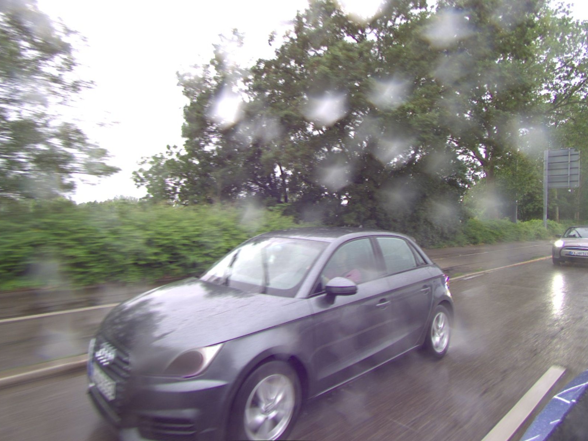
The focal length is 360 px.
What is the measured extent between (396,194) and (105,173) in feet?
37.1

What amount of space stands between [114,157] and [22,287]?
385 cm

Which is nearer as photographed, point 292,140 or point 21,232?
point 21,232

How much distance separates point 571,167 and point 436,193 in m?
24.2

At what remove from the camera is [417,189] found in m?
16.7

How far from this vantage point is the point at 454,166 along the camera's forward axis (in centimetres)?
1968

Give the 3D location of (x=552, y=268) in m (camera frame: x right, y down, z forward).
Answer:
(8.15, 1.47, 12.10)

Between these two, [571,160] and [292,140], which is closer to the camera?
[292,140]

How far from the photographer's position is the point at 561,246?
533 inches

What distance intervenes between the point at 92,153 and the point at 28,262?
9.04 ft

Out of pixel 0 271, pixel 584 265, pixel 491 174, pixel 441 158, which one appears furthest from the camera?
pixel 491 174

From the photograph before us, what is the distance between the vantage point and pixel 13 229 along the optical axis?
6.59 m

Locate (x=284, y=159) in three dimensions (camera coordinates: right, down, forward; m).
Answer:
(-0.35, -2.09, 12.96)

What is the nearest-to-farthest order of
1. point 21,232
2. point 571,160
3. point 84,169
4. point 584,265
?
point 21,232 < point 84,169 < point 584,265 < point 571,160

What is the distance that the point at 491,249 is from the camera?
720 inches

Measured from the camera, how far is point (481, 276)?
1015 centimetres

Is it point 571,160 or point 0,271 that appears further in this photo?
point 571,160

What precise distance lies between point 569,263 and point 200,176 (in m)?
16.3

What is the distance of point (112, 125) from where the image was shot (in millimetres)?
9451

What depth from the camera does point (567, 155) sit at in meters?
34.2

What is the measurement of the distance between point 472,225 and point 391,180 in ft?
32.3

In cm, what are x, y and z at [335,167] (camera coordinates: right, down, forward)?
(179, -224, 1618)

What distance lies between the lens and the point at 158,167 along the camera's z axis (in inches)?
813
